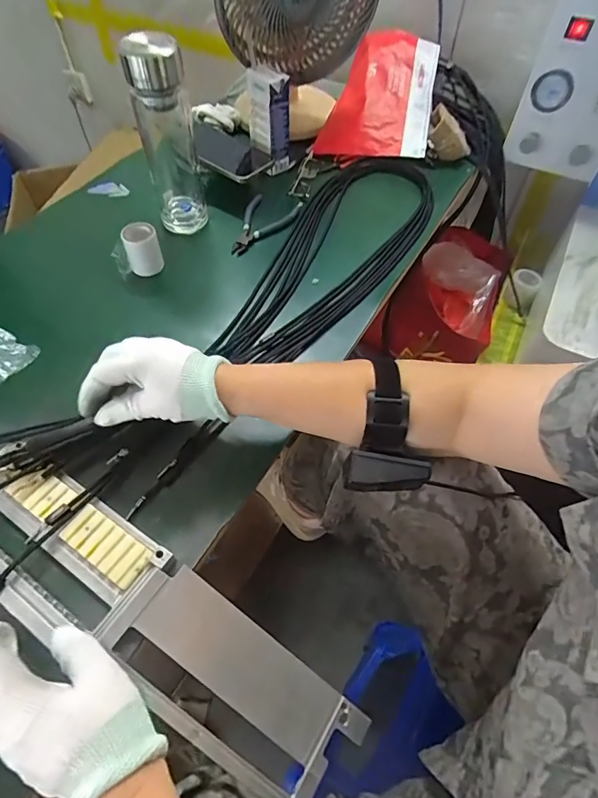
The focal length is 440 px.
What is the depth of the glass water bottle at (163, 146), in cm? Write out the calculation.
Edge pixels: (143, 30), (193, 235)
Physical size ~ 27.3 cm
Apparent size = sqrt((193 - 143)**2 + (235 - 30)**2) = 211 px
Distance = focal length * physical size / apparent size = 440 * 27.3 / 211 = 56.9 cm
